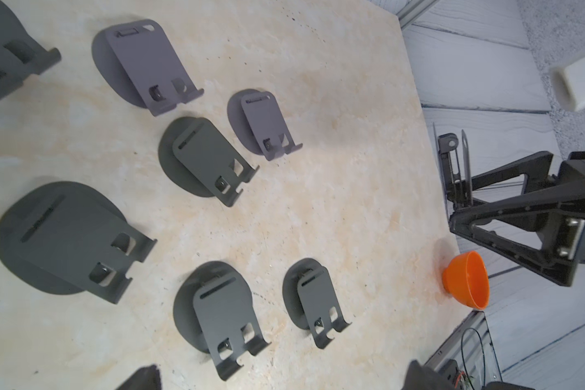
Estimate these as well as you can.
Which side of the fingers is the grey-purple phone stand at (x=139, y=42) on, and how far over?
A) right: 5.1 in
B) left: 5.1 in
Answer:
B
Along the direction of approach, how far does the grey-purple phone stand at (x=139, y=42) lie ahead of the tips?
A) 9.6 in
B) 3.0 in
C) 17.2 in
D) 5.4 in
Answer:
A
Vertically, in the gripper's view, how far is the grey-purple phone stand at (x=139, y=42) from the jaws' center line?
A) down: 4.3 in
B) up: 4.3 in
Answer:
B
